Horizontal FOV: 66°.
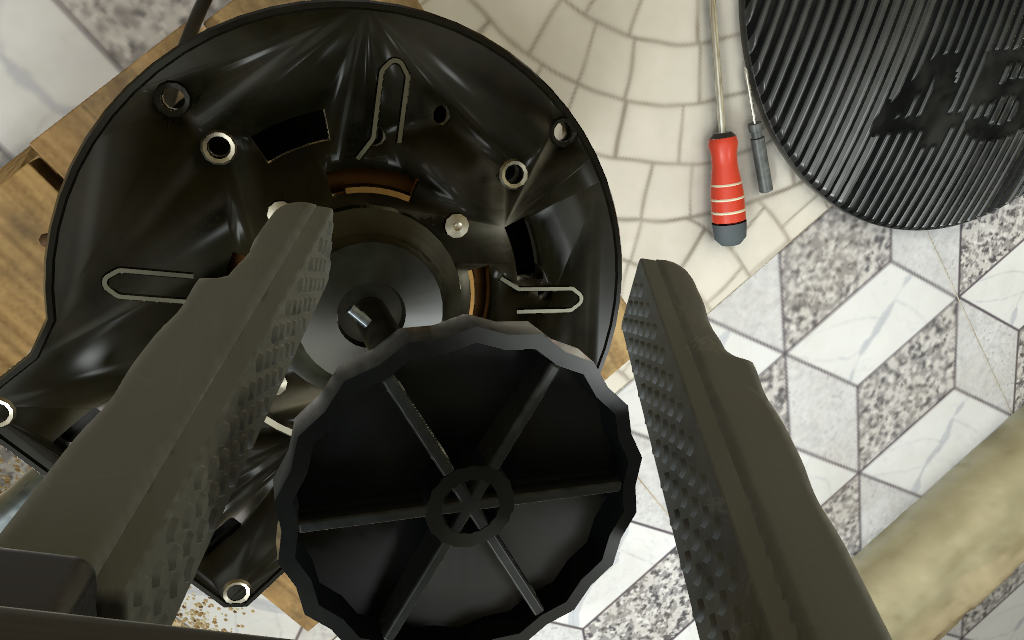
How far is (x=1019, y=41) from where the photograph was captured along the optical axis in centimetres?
73.6

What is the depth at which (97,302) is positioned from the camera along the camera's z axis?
0.174 meters

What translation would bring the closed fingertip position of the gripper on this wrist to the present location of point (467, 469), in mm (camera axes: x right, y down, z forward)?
(0, 30, -65)

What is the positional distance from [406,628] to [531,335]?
0.047 meters

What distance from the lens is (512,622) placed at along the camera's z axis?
0.115 m

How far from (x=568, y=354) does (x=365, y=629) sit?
46 mm

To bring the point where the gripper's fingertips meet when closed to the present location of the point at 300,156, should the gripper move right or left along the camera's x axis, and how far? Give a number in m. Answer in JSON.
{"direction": "left", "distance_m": 0.041}

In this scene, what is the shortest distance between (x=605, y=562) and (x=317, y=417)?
48 millimetres

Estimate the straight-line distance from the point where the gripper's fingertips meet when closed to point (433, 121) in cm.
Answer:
4.1

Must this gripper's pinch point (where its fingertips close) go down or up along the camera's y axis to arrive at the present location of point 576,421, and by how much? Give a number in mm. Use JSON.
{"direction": "down", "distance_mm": 25}

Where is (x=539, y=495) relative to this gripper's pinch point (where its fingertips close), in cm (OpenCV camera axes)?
(1.0, 3.5, -6.0)

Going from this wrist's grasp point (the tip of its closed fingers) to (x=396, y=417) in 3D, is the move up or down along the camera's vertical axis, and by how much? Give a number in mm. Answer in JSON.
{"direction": "down", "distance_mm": 24}

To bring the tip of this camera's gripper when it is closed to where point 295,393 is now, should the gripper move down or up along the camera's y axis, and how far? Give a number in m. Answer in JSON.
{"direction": "down", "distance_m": 0.029}

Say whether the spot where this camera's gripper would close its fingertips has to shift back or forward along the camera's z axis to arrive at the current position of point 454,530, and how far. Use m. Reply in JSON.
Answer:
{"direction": "back", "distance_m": 0.063}

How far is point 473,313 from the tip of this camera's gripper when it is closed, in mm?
38

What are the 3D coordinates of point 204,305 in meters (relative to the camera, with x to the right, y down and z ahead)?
(-0.046, -0.002, 0.119)

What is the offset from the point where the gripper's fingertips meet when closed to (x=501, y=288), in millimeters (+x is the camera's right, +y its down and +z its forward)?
(3, 3, 35)

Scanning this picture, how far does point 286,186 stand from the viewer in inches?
7.03

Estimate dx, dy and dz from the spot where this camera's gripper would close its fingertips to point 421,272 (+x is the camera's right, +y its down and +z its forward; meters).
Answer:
(-0.015, 0.000, 0.017)

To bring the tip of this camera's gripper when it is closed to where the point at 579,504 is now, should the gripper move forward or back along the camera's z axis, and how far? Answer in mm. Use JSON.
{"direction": "back", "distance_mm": 52}
